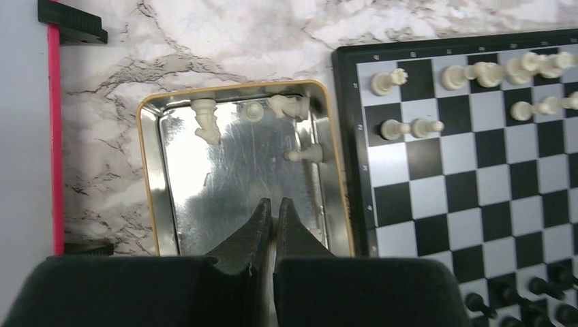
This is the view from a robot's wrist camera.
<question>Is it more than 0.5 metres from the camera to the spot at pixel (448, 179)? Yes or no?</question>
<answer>no</answer>
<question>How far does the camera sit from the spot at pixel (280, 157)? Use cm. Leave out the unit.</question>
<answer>23.2</answer>
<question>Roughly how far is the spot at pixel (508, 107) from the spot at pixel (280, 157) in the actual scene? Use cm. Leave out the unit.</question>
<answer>20.1</answer>
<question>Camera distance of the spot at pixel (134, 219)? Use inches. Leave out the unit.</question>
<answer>8.5</answer>
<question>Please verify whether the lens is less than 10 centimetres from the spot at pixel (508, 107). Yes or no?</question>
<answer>no</answer>
